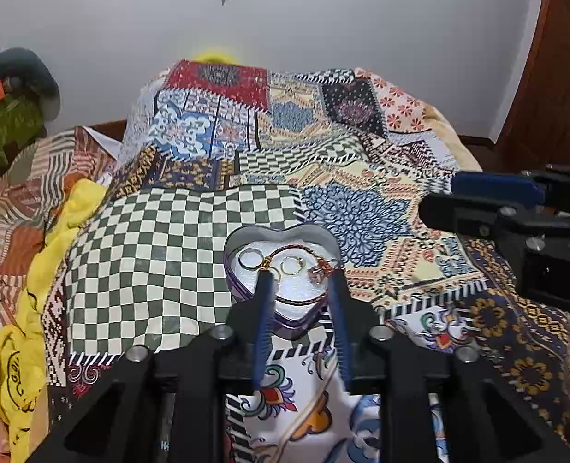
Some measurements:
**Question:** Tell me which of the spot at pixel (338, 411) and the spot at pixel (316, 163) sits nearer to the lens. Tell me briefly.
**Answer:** I'd say the spot at pixel (338, 411).

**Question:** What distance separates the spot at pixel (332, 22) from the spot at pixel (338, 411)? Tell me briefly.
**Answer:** 1.478 meters

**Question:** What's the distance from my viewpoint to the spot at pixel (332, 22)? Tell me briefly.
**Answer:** It's roughly 1.091 meters from the lens.

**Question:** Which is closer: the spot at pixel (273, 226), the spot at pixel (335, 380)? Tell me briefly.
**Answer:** The spot at pixel (335, 380), by the look of it.

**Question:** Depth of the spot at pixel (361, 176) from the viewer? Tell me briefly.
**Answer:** I'd say 0.368 meters.

